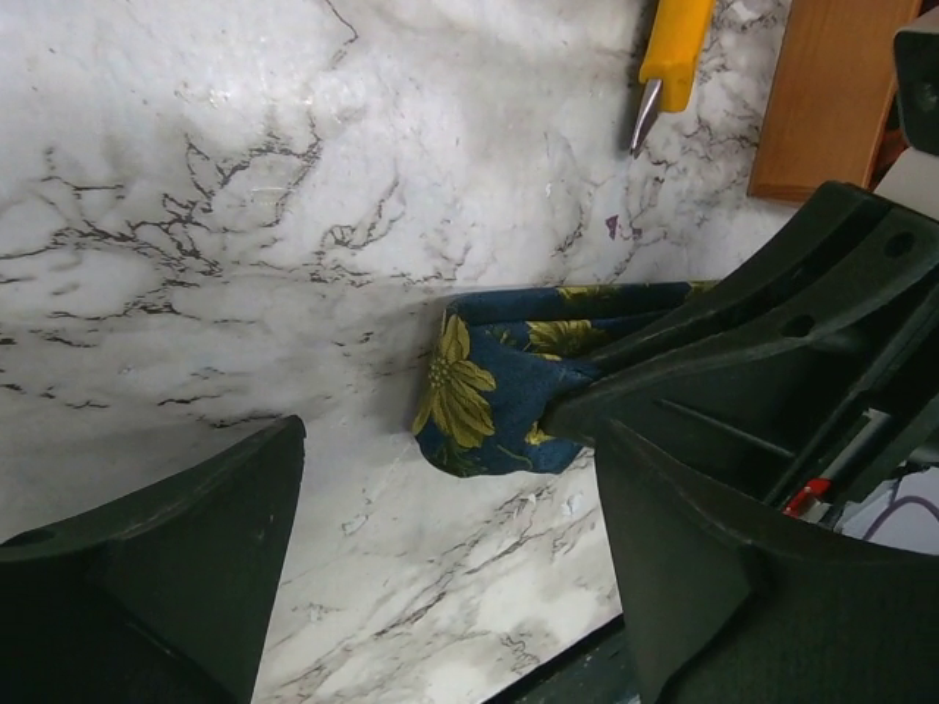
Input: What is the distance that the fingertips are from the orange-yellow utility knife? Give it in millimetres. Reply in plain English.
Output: Measured from the fingertips, the orange-yellow utility knife is 138 millimeters away.
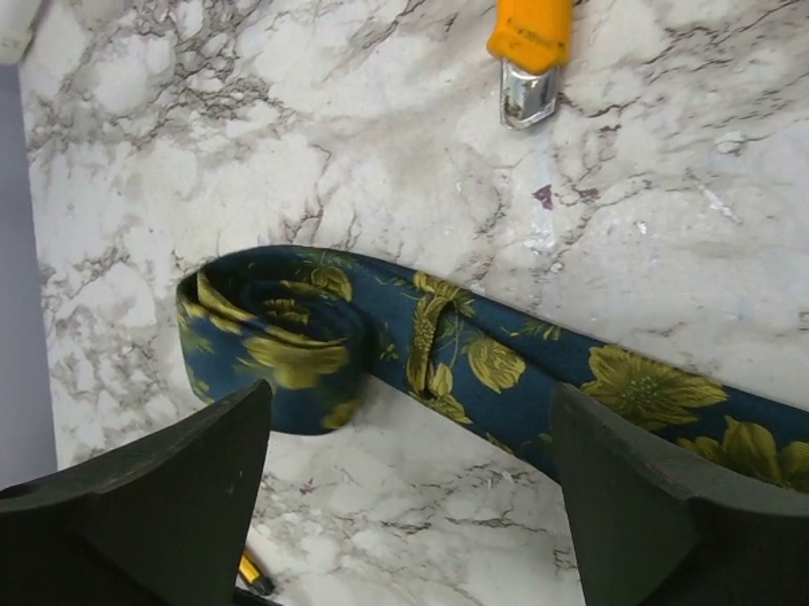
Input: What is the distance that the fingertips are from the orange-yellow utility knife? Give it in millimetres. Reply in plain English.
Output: Measured from the fingertips, the orange-yellow utility knife is 127 millimeters away.
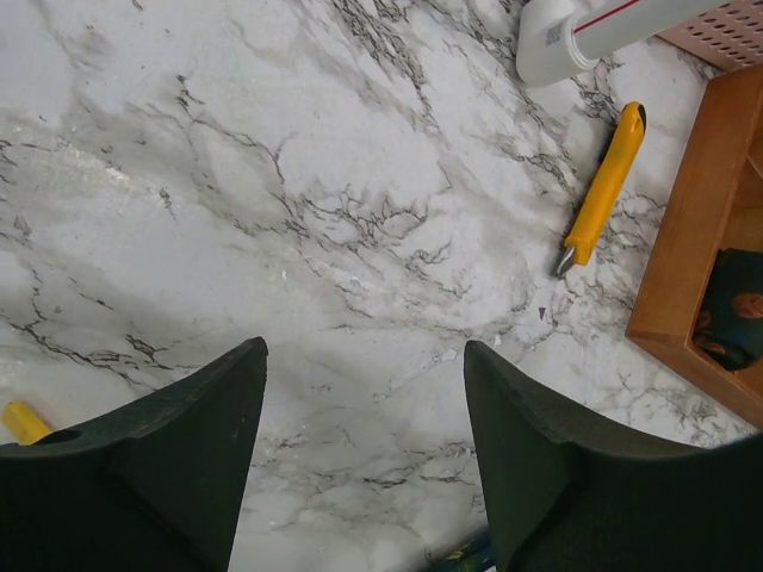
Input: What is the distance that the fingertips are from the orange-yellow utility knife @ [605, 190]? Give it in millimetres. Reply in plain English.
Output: Measured from the fingertips, the orange-yellow utility knife @ [605, 190] is 265 millimeters away.
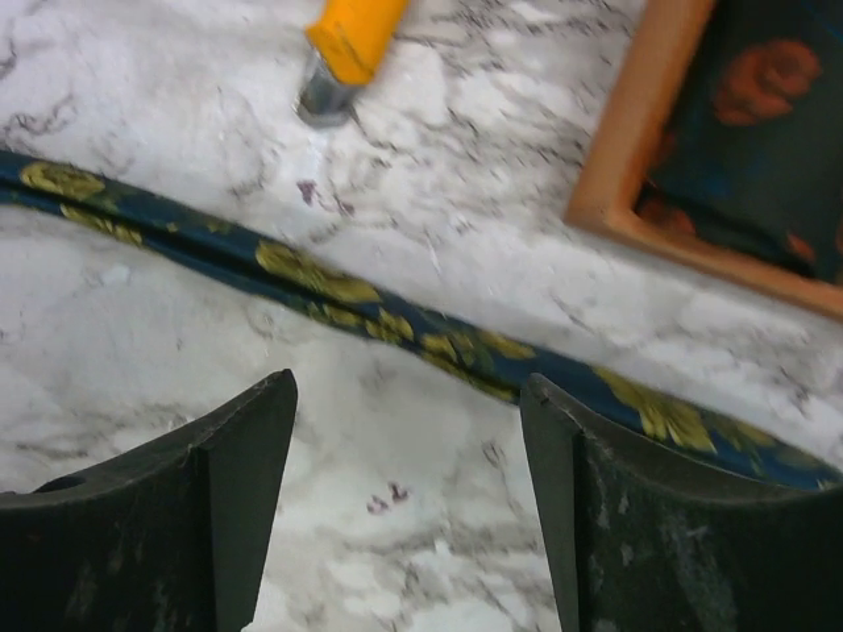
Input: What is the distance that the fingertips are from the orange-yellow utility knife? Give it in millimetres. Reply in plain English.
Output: Measured from the fingertips, the orange-yellow utility knife is 122 millimeters away.
